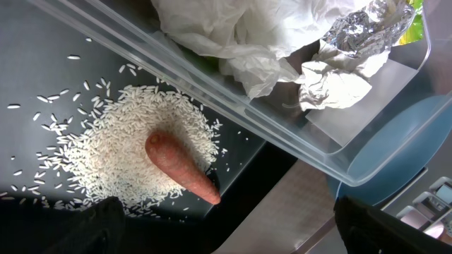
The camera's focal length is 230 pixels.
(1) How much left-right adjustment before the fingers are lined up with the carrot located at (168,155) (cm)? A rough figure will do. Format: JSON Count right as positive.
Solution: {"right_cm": -5}
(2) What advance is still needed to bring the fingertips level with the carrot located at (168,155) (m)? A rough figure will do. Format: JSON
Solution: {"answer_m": 0.08}
